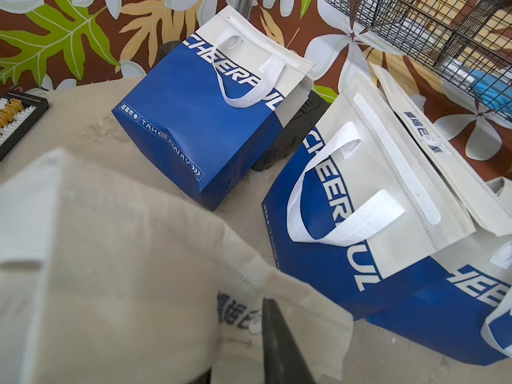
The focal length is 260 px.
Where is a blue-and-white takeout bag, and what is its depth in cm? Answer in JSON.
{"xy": [205, 113], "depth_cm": 37.9}
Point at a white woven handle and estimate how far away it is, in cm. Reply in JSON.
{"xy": [380, 210], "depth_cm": 23.2}
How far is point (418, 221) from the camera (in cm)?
21.3
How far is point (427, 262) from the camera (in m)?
0.25
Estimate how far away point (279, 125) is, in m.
0.46
